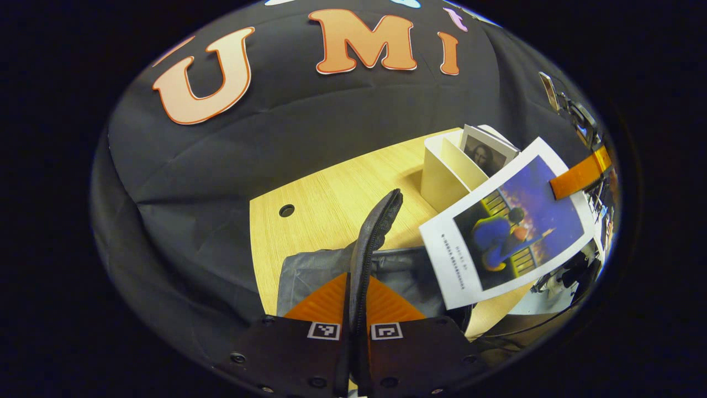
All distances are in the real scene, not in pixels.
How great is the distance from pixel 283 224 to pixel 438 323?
1.751 feet

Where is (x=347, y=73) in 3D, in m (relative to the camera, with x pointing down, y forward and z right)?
(-0.455, 0.407, -0.016)

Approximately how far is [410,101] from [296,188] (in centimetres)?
61.1

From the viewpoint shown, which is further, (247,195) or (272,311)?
(247,195)

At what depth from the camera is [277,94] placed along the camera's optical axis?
0.383m

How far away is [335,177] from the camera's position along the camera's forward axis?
0.654 meters

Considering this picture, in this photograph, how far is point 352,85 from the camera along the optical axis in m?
0.451

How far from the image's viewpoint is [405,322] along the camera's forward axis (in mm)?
66

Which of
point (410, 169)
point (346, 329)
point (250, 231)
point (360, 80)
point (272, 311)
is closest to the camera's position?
point (346, 329)

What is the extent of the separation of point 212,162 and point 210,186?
0.366ft

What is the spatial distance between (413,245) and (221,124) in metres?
0.670

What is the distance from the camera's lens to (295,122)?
19.13 inches

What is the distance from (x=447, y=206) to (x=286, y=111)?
1.826 ft

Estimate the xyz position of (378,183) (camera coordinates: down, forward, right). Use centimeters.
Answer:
(-7.9, 60.1, 8.9)

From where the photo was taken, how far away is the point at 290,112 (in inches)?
17.71

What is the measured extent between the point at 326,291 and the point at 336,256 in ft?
0.957

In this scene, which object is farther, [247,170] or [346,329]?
[247,170]

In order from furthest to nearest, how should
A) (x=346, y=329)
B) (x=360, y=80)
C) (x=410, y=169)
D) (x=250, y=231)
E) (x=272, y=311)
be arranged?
1. (x=410, y=169)
2. (x=250, y=231)
3. (x=360, y=80)
4. (x=272, y=311)
5. (x=346, y=329)

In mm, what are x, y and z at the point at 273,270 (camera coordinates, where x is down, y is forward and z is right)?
(205, 411, -213)

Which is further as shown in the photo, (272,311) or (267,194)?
(267,194)

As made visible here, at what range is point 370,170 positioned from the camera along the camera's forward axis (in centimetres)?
65.6

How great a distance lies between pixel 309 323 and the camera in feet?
0.215

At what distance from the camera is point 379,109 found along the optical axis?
0.567 meters
